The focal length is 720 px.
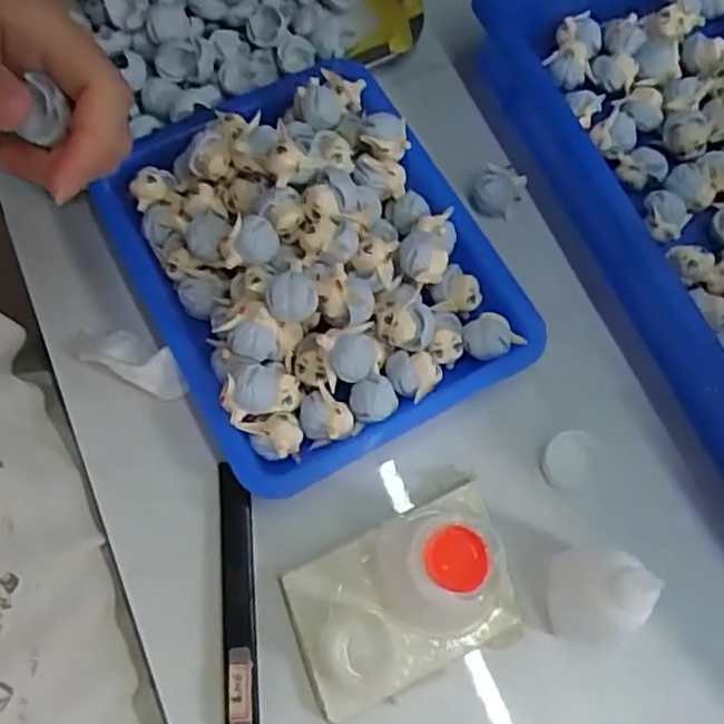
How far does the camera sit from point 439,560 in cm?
29.1

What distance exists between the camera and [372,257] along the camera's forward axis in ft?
1.18

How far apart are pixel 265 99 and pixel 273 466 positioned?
205 mm

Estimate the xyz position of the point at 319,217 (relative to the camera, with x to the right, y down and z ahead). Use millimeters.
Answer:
(-21, -71, 357)

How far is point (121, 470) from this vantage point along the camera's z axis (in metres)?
0.36

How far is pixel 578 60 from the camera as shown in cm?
43.1

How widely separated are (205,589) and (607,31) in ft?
1.31

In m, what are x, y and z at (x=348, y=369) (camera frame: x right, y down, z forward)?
(-0.007, 0.003, 0.348)

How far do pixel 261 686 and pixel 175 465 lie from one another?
113mm

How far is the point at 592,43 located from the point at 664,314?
0.18 m

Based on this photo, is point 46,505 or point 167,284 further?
point 167,284

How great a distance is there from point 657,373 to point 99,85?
11.78 inches

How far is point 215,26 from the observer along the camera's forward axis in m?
0.42

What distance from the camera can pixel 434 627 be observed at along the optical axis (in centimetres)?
33.6

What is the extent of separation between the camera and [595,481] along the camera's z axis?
370 millimetres

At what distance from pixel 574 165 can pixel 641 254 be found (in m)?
0.06

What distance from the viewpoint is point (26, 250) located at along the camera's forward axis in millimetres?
405

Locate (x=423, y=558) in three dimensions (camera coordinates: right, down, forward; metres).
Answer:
(0.025, 0.079, 0.290)

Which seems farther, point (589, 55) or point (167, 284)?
point (589, 55)

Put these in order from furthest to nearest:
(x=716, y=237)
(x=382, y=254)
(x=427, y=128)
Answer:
1. (x=427, y=128)
2. (x=716, y=237)
3. (x=382, y=254)

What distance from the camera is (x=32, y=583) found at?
29.0cm

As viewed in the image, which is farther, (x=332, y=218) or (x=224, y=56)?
(x=224, y=56)

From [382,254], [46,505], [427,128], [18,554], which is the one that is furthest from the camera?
[427,128]
